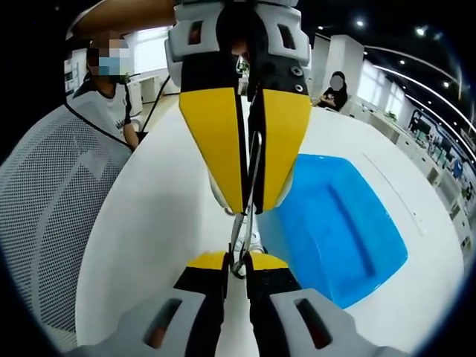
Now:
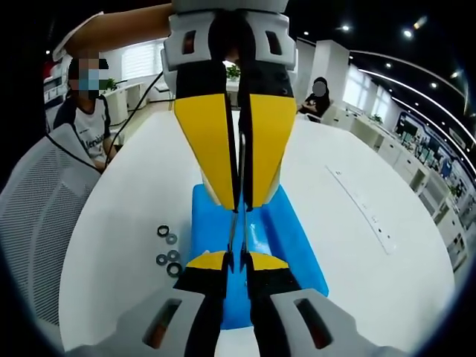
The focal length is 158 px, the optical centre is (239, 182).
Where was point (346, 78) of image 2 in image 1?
[361, 74]
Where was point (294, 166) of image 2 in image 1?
[339, 151]
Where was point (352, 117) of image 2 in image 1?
[368, 113]
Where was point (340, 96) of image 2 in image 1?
[355, 91]
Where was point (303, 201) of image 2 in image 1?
hidden
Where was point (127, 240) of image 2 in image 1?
[183, 222]
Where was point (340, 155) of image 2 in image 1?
[370, 145]
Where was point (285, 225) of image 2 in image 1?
[358, 198]
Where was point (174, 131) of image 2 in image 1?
hidden
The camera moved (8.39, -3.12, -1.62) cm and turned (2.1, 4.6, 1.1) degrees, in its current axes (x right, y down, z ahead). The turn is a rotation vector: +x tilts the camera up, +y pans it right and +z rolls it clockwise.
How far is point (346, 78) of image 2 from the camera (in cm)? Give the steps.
Same point in image 1: (361, 74)
Lens distortion: too large to triangulate
Estimated depth ~ 302.1 cm
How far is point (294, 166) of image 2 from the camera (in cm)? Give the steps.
Same point in image 1: (339, 151)
Lens distortion: too large to triangulate
Estimated depth ~ 36.6 cm
